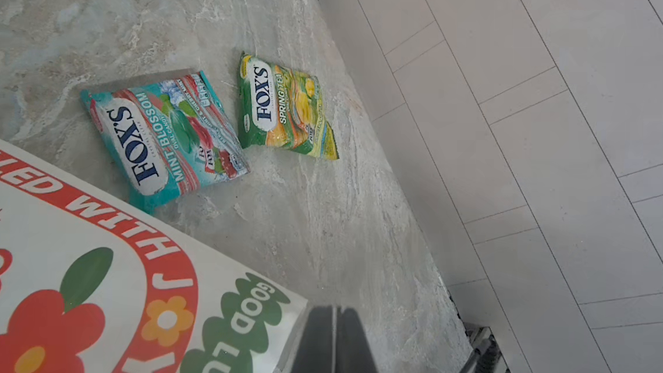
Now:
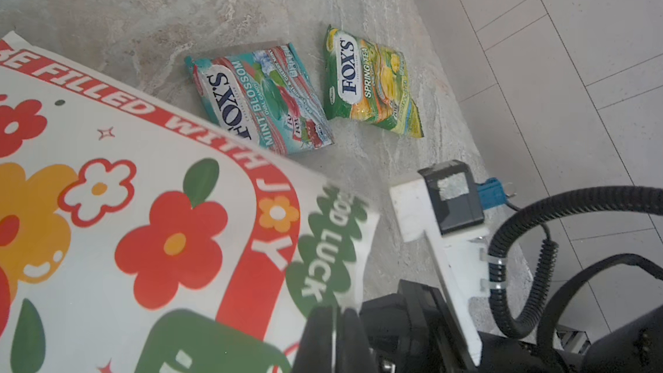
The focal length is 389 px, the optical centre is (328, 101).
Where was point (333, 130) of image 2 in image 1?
[248, 158]
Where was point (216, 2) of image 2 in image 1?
[117, 29]
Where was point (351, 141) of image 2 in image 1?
[267, 167]
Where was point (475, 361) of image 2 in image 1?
moved
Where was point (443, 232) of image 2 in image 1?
moved
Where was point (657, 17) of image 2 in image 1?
[531, 43]
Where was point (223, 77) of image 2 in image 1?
[126, 111]
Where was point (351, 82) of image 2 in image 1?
[266, 109]
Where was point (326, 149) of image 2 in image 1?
[241, 179]
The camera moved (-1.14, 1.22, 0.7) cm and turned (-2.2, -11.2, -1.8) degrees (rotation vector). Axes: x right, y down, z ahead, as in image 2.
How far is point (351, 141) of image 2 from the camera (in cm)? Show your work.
Match in image 1: (267, 167)
Lens distortion: small
Without the rotation = (267, 167) rotated by (2.2, 11.2, 1.8) degrees = (342, 150)
Disparity in x = 342 - 351 = -9 px, too small to triangulate
Estimated depth ≈ 52.9 cm
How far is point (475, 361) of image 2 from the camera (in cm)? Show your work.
Match in image 1: it moved, so can't triangulate
Estimated depth ≈ 19.4 cm
